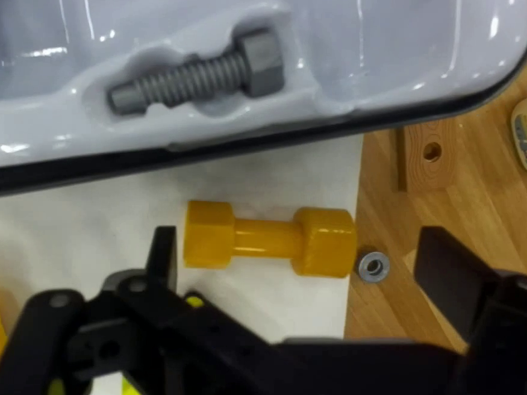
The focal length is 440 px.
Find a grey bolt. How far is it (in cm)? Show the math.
Position in the image: (197, 77)
Endpoints: (110, 106), (282, 56)
Apparent size = sqrt((282 - 110)^2 + (106 - 56)^2) = 179 px
Real size: about 5.4 cm
Depth = focal length * real size / apparent size = 440 * 5.4 / 179 = 13.3 cm
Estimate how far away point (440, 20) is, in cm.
13.9
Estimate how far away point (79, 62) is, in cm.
15.6
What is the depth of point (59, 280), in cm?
19.2
